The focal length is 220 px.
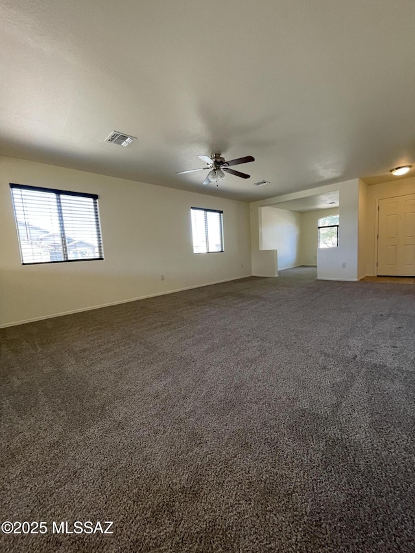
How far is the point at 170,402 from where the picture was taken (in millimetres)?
1535

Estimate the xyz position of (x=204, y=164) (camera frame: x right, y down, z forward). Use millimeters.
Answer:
(-54, -2074, 4090)

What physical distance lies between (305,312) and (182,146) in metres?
3.11

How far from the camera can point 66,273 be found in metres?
4.01

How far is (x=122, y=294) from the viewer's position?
477cm

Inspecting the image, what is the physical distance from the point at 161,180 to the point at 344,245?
4828 millimetres

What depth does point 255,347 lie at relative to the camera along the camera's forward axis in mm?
2291

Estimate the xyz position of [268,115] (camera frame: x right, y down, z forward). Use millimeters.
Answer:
(733, -1924, 2646)

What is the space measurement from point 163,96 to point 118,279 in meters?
3.42

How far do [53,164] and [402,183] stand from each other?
7.93 metres

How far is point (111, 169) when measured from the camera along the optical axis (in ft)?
13.4

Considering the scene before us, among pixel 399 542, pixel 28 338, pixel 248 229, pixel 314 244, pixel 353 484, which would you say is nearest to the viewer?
pixel 399 542

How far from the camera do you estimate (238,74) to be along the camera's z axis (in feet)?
6.58

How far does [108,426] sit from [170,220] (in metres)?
4.77

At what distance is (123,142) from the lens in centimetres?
314

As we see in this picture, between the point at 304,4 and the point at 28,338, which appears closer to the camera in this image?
the point at 304,4

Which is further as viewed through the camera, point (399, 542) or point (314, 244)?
point (314, 244)

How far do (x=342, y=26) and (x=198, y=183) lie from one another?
368cm

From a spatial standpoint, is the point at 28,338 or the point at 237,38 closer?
the point at 237,38

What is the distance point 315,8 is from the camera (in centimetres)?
150

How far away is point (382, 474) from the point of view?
979 millimetres

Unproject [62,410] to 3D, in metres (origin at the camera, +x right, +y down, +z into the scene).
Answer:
(-0.99, 0.92, 1.51)

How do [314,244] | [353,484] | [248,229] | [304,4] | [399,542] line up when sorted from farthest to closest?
[314,244], [248,229], [304,4], [353,484], [399,542]
